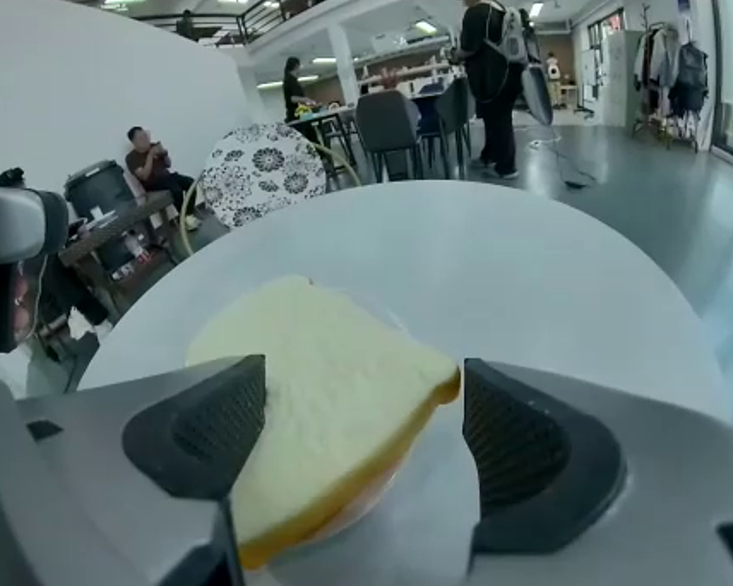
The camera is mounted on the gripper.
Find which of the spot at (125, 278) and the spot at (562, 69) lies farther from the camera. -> spot at (562, 69)
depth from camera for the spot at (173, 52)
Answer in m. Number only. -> 1.85
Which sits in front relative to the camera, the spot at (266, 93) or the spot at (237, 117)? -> spot at (237, 117)
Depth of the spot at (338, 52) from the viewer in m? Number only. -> 3.02
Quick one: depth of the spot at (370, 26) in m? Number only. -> 3.11
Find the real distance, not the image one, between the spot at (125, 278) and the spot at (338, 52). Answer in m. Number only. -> 4.36
